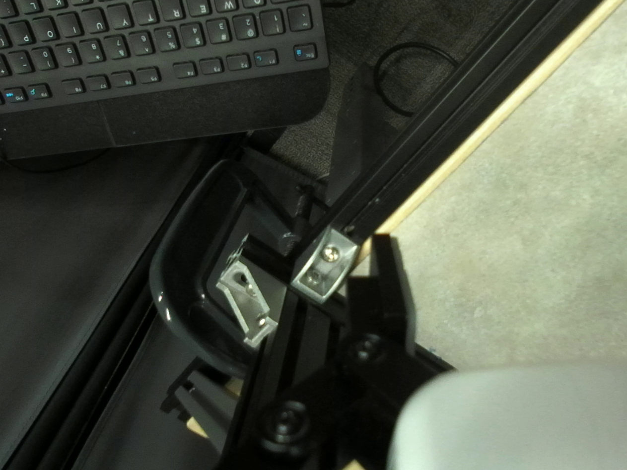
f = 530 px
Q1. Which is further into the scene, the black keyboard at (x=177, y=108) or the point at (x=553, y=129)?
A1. the black keyboard at (x=177, y=108)

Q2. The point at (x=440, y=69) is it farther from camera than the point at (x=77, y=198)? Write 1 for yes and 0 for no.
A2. 1

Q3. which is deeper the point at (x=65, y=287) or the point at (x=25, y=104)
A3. the point at (x=65, y=287)

